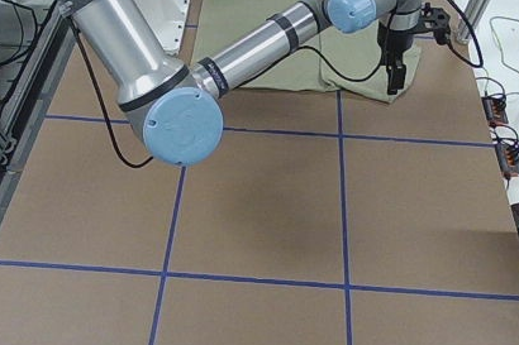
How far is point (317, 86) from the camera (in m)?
1.330
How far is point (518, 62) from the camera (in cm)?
155.1
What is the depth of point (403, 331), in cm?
95.6
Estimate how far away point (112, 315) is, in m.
0.977
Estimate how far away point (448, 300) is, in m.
0.992
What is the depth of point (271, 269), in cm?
103.1
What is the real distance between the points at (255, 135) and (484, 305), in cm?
65.4
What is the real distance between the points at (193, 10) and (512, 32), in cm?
110.7
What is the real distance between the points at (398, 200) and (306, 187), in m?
0.221
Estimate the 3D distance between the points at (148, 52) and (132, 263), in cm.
56.8
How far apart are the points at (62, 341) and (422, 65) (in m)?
1.177
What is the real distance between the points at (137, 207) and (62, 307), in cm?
26.5
